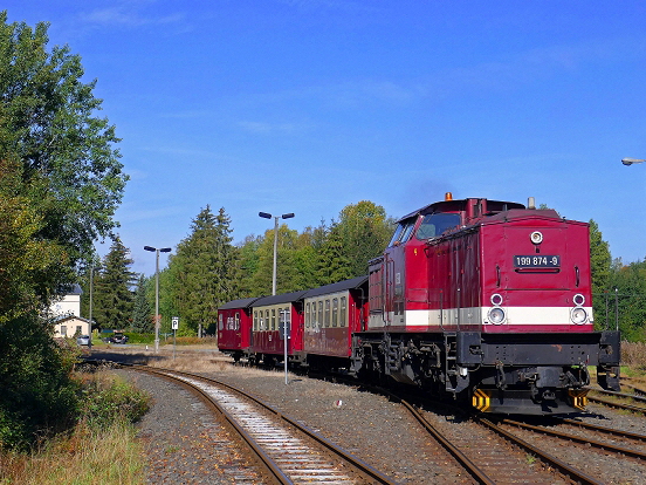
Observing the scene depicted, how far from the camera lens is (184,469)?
10.9 metres

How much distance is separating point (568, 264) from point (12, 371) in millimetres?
11485

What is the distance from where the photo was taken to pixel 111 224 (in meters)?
32.1

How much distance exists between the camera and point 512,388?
14.1 m

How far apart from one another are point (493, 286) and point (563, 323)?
1398 mm

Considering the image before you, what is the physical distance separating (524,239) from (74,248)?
22.1m

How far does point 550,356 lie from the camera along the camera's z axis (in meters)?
13.3

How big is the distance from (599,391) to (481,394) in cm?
828

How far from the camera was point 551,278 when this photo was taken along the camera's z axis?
13945 mm

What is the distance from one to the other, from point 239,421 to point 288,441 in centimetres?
281

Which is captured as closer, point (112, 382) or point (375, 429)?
point (375, 429)

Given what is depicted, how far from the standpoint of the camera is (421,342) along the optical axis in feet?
52.5

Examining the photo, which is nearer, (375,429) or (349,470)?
(349,470)

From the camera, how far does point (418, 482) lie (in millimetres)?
9562

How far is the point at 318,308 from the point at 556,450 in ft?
53.8

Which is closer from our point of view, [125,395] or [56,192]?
[125,395]

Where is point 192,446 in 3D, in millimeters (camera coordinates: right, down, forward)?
(-2144, 3359, 12754)

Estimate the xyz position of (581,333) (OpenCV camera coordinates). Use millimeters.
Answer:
(4339, 1530, 13397)

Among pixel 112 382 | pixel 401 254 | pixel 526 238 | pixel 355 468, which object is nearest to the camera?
pixel 355 468

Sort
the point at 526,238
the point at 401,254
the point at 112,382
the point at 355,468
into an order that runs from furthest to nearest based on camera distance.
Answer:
the point at 112,382 > the point at 401,254 > the point at 526,238 > the point at 355,468

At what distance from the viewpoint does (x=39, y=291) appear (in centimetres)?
2433

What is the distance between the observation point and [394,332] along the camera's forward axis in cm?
1748

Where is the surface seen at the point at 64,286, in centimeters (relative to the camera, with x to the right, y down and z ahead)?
(-1005, 171, 3007)
